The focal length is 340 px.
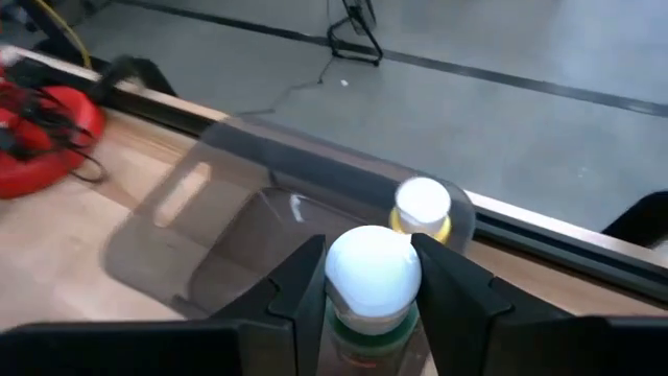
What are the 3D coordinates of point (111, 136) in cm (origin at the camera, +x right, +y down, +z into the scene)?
(-26.4, -6.0, 38.5)

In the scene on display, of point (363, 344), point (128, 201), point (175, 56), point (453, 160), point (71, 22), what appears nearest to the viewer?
point (363, 344)

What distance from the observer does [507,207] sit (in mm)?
275

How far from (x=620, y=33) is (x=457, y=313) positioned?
87.55 inches

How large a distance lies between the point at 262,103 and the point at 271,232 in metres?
1.456

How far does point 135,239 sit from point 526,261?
328 millimetres

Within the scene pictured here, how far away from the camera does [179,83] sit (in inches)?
71.24

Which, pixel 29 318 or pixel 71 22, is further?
pixel 71 22

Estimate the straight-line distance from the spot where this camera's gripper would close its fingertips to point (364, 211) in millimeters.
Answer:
182

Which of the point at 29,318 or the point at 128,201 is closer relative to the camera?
the point at 29,318

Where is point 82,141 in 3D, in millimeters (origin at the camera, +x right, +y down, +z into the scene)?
(-274, -49, 354)

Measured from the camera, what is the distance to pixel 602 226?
111.6 cm

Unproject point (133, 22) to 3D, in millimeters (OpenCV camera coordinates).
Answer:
(-1401, -1114, 2248)

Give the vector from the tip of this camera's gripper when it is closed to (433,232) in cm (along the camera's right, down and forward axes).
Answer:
(3.6, 0.4, 6.3)

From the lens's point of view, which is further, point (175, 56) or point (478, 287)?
point (175, 56)

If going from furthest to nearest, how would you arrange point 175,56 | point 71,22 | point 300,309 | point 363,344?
point 71,22
point 175,56
point 363,344
point 300,309

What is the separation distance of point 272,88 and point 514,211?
5.226 feet

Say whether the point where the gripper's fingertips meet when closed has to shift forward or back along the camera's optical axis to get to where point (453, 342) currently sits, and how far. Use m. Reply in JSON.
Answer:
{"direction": "back", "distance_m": 0.036}

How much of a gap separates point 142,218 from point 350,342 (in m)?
0.288

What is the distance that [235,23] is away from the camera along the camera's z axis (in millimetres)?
2081

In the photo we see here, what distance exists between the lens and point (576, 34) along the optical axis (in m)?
1.681

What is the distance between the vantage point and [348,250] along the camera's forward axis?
0.093 meters

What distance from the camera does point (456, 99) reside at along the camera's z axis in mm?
1512

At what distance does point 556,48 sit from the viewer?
1.641 meters

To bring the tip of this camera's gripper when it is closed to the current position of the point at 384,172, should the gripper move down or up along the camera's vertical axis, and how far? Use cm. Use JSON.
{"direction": "up", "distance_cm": 3.2}

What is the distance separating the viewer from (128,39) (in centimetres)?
213.1

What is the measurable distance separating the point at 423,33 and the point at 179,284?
1875mm
